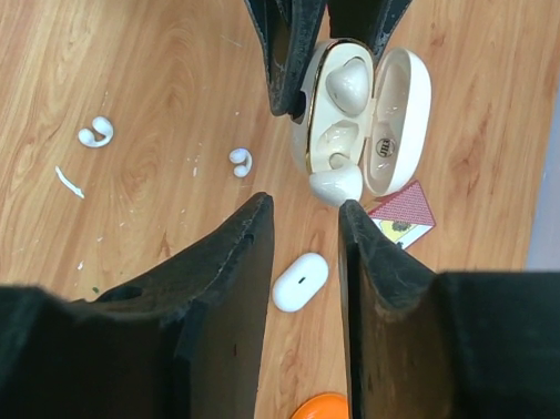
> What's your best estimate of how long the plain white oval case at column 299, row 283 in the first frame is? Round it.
7 centimeters
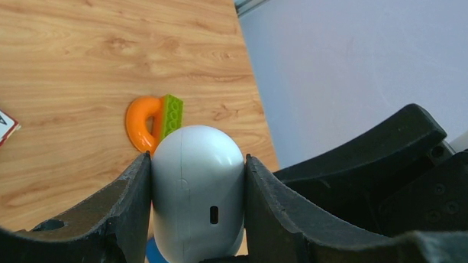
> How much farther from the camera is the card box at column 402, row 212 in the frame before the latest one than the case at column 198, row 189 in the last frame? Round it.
42 centimeters
